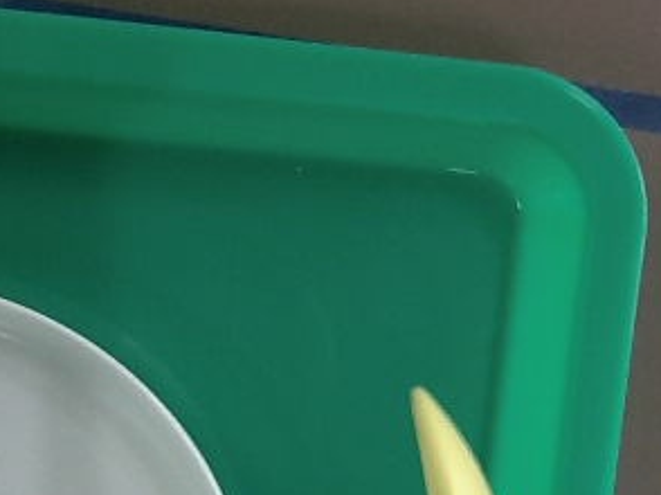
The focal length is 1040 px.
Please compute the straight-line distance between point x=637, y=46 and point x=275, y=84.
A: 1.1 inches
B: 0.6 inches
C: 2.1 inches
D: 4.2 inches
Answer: D
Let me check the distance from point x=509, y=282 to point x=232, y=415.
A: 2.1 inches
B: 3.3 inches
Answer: B
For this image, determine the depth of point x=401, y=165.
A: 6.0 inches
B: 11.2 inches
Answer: B
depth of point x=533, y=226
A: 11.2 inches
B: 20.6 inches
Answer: A
